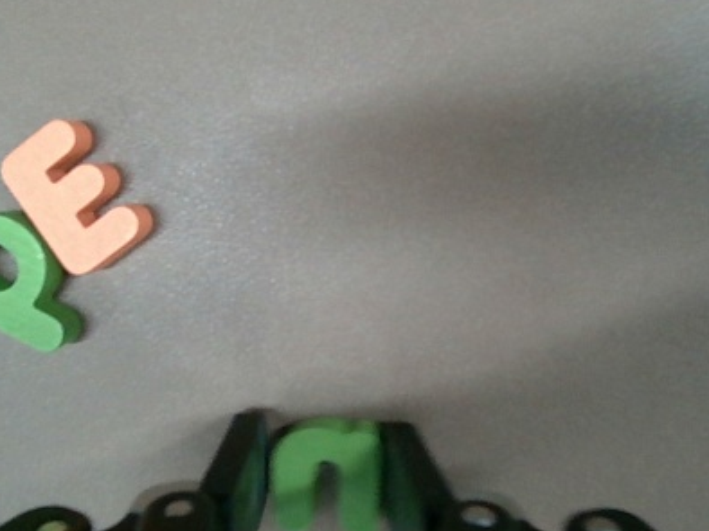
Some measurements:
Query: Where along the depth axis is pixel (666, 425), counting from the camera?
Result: 15.2 cm.
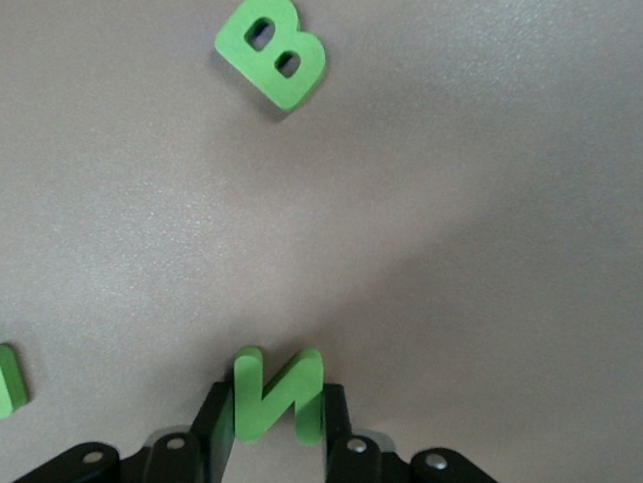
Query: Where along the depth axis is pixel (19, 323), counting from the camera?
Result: 15.2 cm.
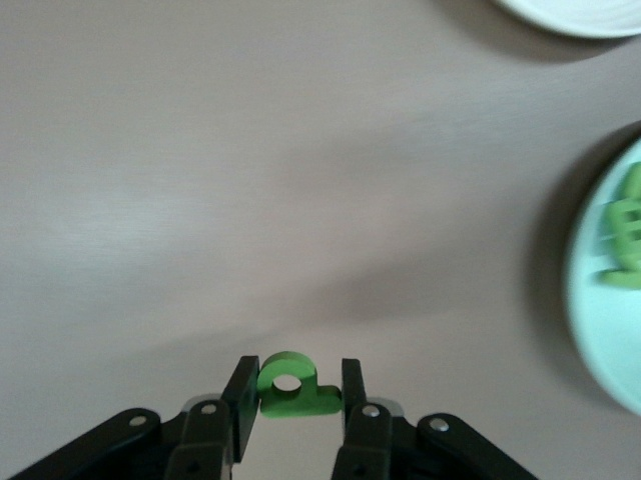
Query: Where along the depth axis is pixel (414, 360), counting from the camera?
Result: 24.5 cm.
